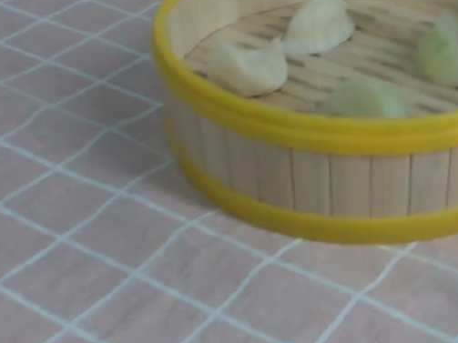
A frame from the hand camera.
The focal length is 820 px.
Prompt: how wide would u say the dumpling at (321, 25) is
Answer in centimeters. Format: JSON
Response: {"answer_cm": 3.0}

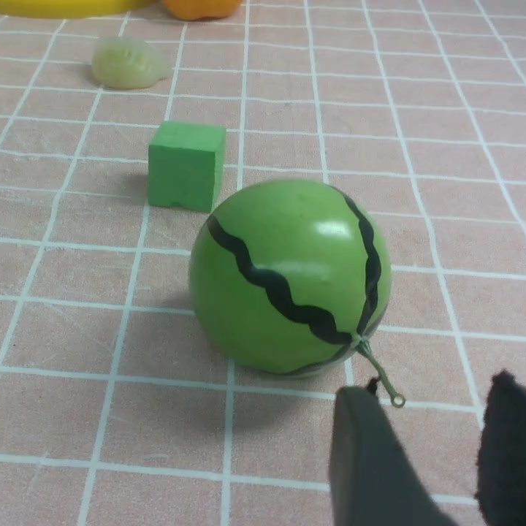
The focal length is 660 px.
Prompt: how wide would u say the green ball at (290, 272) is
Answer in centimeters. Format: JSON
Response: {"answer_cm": 7.5}

